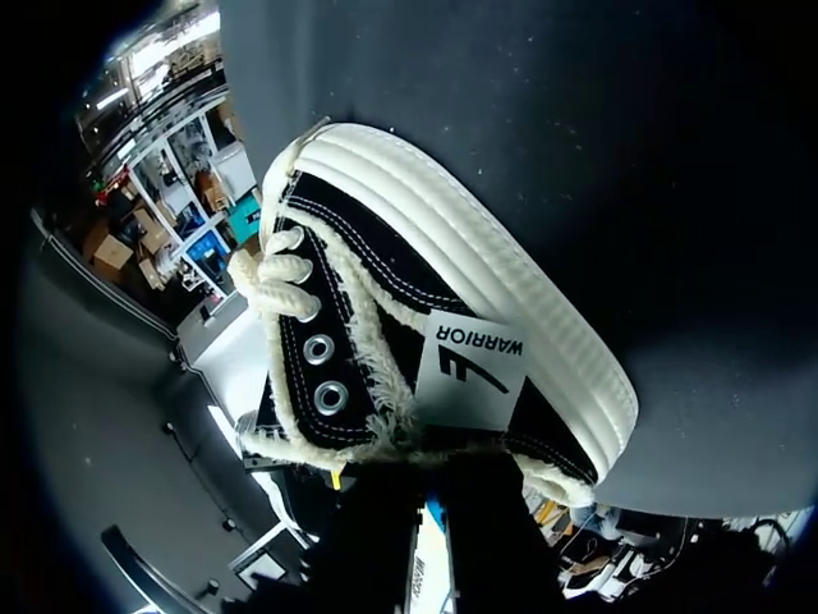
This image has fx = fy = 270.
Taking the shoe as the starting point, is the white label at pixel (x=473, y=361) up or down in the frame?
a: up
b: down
b
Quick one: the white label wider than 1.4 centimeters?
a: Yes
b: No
a
